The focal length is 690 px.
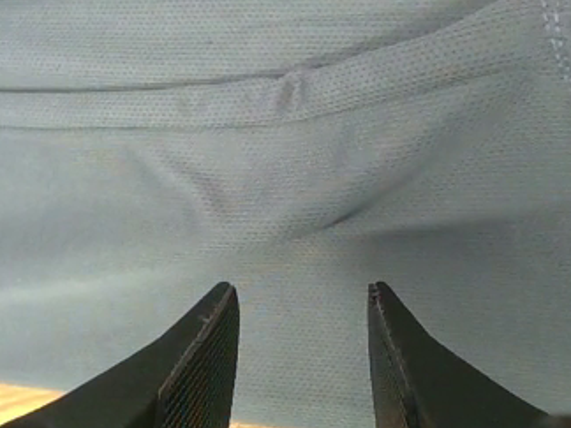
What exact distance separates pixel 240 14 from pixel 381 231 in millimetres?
64

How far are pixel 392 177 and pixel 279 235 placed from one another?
3.5 centimetres

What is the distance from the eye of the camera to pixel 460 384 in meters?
0.089

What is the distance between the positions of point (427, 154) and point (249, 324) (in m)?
0.072

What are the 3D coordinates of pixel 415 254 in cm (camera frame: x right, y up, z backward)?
(3.2, -1.0, -17.0)

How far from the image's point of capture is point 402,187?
0.166 metres

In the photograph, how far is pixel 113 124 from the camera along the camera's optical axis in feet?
0.640

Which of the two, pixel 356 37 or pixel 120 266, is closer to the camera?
pixel 356 37

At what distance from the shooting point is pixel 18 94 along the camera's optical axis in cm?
20.6

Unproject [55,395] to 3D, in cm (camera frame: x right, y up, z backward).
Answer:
(-7.7, -6.1, -23.6)

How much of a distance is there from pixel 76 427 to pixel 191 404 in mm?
25

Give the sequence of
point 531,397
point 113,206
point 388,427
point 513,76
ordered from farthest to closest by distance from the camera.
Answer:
point 113,206 → point 531,397 → point 513,76 → point 388,427

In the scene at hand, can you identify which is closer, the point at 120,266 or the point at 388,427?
the point at 388,427

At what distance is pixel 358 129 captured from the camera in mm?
166

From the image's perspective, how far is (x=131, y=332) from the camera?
0.214 m

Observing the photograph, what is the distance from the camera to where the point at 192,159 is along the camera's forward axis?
18.8 centimetres

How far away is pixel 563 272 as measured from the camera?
0.156 meters

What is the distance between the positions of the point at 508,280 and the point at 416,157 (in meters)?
0.037

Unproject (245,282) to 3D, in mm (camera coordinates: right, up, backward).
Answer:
(-11, -19, -193)

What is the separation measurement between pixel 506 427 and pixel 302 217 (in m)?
0.110

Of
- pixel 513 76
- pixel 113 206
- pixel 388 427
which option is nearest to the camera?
pixel 388 427

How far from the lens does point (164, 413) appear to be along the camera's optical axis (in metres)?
0.086

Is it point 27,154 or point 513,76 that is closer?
point 513,76
